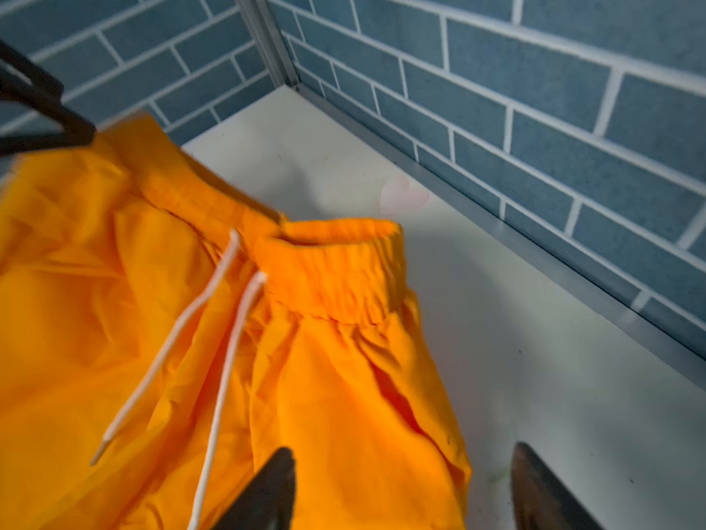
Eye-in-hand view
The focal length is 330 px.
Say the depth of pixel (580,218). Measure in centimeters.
It's roughly 21.5 centimeters from the lens.
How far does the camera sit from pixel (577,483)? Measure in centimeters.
I'd estimate 16.7 centimeters.
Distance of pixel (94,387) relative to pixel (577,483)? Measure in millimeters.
They're about 317 millimeters apart.
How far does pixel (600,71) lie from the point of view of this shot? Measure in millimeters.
Somewhere near 152 millimeters.
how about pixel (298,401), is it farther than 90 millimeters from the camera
yes
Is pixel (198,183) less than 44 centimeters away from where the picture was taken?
yes
